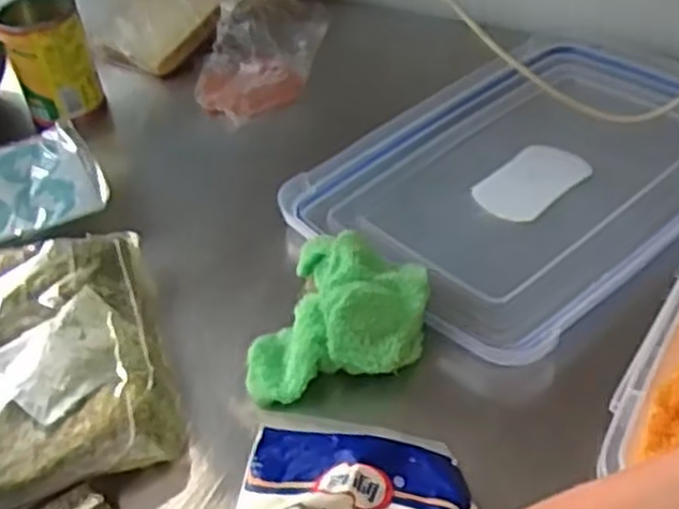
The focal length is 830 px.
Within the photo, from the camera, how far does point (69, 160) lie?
68.1 cm

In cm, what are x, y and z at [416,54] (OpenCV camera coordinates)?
(9.0, -23.4, 96.5)

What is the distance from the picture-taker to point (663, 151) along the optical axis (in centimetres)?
67.8

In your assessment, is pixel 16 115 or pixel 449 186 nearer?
pixel 449 186

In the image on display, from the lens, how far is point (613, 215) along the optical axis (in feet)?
2.045

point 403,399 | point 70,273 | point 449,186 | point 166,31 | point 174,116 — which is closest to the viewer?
point 403,399

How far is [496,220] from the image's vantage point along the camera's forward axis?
0.631m

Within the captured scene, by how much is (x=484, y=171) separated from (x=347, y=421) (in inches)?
10.23

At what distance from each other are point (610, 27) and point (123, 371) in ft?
1.953

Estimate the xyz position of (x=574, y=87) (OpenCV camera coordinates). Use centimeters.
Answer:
(21.7, -15.4, 76.7)

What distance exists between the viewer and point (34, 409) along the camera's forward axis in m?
0.497

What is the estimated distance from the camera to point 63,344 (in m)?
0.523

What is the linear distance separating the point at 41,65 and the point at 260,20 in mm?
207

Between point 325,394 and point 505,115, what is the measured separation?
1.026 feet

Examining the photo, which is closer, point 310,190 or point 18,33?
point 310,190

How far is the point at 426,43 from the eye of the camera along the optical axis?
967 millimetres

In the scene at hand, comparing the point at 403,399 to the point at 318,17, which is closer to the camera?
the point at 403,399

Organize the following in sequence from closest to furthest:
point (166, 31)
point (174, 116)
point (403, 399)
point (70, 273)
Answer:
1. point (403, 399)
2. point (70, 273)
3. point (166, 31)
4. point (174, 116)

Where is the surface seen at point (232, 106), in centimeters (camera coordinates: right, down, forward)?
(-10.2, -14.1, 78.6)

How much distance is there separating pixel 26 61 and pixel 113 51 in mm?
143

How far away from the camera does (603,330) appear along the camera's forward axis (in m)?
0.549

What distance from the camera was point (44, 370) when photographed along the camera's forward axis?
1.670 ft

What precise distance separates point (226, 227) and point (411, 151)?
0.219 metres
